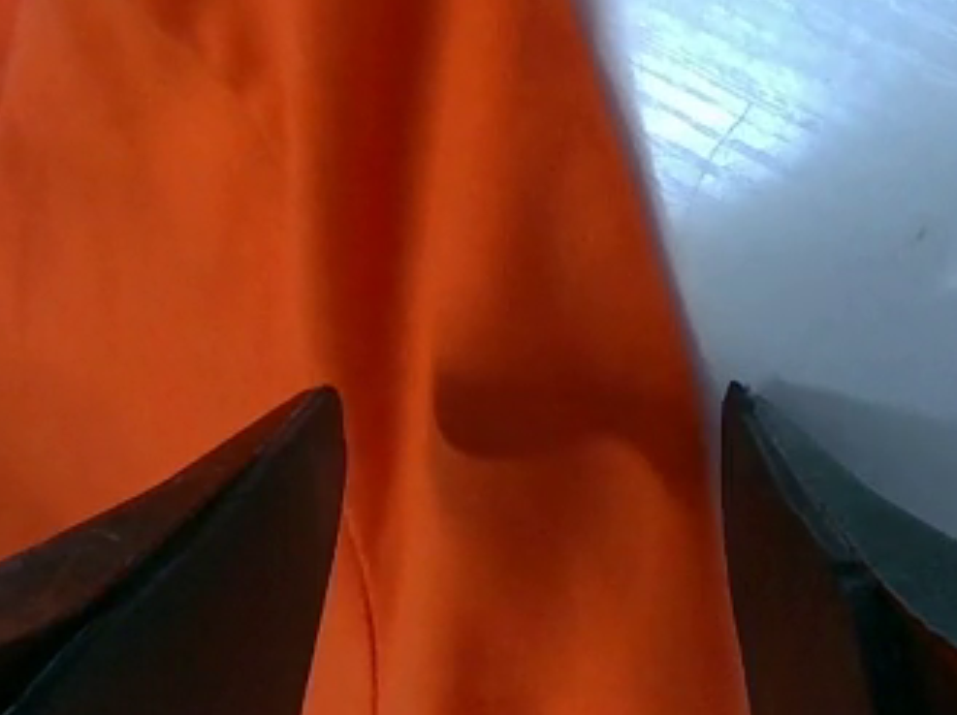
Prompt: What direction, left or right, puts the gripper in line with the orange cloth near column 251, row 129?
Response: Left!

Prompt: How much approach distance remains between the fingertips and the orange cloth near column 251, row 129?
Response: About 44 millimetres, forward only.

